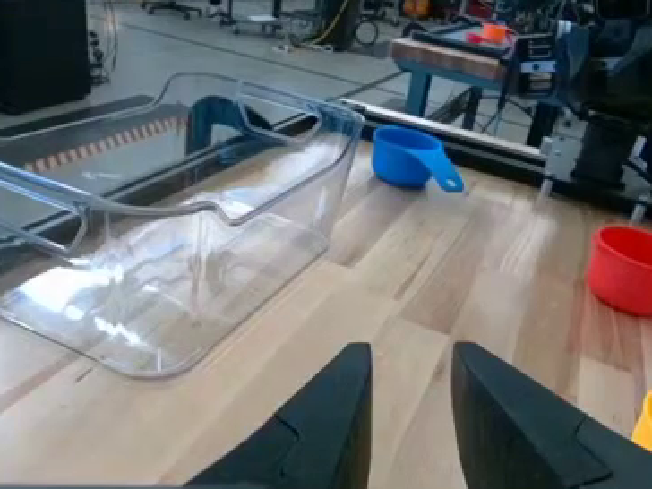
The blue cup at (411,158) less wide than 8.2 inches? yes
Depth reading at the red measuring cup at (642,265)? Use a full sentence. The distance from the camera to the red measuring cup at (642,265) is 17.4 inches.
